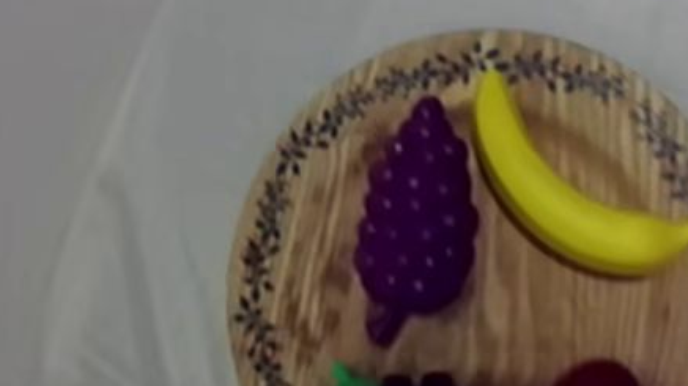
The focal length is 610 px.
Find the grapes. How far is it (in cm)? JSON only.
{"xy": [417, 233], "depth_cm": 33.6}
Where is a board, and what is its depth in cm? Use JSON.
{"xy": [526, 336], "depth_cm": 35.0}
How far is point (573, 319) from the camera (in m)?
0.34
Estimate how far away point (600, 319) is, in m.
0.34
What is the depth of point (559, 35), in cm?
35.9
